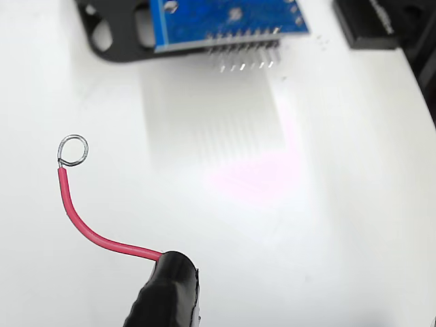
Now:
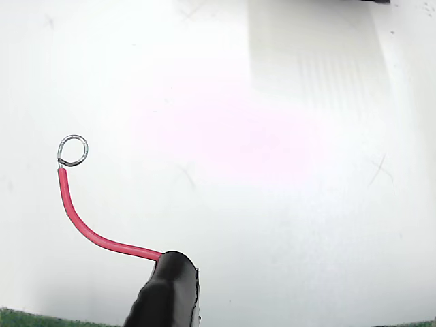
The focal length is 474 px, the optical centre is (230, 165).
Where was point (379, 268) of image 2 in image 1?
[292, 316]
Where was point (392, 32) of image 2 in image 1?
[284, 77]
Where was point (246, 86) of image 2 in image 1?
[148, 165]
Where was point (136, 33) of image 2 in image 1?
[43, 125]
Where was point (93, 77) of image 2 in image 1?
[13, 175]
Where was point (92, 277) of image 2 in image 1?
out of view
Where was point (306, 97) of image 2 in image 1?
[204, 166]
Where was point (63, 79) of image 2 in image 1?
out of view
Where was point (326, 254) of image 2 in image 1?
[242, 312]
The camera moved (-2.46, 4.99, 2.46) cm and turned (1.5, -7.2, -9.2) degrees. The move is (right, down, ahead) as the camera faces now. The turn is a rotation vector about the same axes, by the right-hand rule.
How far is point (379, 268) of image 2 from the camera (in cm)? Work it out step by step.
Match in image 1: (292, 316)
Lens distortion: too large to triangulate
Depth by eye: about 23.3 cm
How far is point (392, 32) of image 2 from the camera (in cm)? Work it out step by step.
Match in image 1: (284, 77)
Lens distortion: too large to triangulate
Depth by eye: about 30.1 cm
